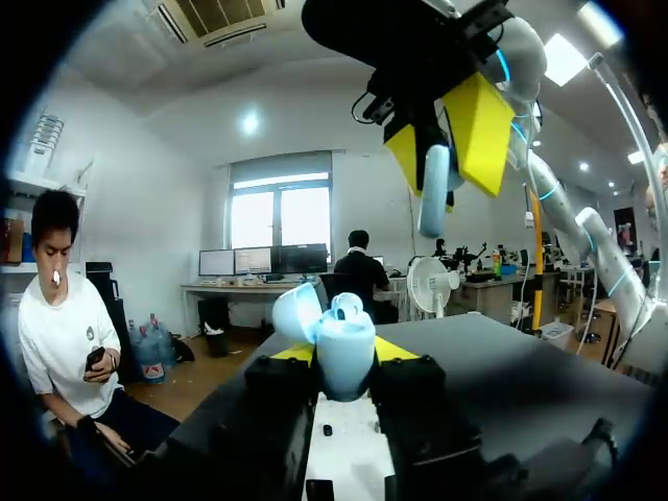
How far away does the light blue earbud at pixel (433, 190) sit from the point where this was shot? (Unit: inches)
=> 2.4 inches
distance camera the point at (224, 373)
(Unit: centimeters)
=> 150.6 centimeters
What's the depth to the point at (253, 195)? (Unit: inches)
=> 122.6 inches
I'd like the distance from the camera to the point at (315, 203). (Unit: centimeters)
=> 307.1 centimeters
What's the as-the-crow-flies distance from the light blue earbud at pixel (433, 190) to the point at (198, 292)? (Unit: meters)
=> 3.202 meters
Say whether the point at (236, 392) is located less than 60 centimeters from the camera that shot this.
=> yes
